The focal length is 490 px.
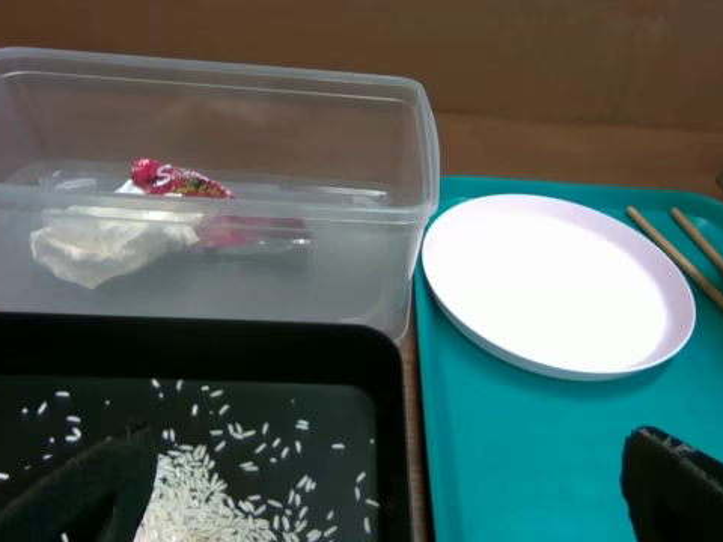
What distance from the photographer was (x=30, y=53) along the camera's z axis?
364 mm

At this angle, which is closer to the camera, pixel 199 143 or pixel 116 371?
pixel 116 371

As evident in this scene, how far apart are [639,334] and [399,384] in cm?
17.6

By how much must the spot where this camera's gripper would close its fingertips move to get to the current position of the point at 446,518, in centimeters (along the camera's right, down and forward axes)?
(3.4, 7.9, 12.5)

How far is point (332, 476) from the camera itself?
23.7cm

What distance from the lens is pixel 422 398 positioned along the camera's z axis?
0.835 ft

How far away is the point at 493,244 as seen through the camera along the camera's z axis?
373 millimetres

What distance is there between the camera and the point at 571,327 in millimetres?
314

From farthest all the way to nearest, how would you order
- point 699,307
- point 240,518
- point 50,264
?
point 699,307 > point 50,264 > point 240,518

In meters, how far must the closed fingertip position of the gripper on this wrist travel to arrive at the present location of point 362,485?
0.155

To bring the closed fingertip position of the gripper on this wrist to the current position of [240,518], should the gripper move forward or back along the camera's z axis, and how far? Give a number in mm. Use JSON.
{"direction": "forward", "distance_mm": 125}

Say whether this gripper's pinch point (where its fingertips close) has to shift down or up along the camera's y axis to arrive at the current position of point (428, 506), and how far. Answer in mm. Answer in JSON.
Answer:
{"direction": "down", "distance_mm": 77}

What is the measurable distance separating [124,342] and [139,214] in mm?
71

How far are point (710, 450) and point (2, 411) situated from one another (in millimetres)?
372

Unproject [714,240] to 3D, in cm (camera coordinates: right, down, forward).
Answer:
(30.6, -2.7, 40.3)

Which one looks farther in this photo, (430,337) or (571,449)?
(430,337)

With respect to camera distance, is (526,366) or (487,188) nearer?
(526,366)

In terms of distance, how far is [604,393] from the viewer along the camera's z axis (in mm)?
280

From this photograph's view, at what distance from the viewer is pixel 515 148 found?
1.727 feet

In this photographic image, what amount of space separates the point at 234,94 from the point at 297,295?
7.44 inches

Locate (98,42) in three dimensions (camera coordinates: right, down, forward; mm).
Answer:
(-296, -258, 568)

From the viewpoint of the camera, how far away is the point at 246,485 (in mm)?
232

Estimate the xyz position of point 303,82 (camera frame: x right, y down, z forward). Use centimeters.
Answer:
(-4.3, -14.1, 36.8)

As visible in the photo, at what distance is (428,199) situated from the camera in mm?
239

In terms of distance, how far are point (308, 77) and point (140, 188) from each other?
0.143m

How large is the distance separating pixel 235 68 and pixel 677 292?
0.357 m

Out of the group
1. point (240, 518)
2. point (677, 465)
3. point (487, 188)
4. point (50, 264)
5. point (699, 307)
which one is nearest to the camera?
point (677, 465)
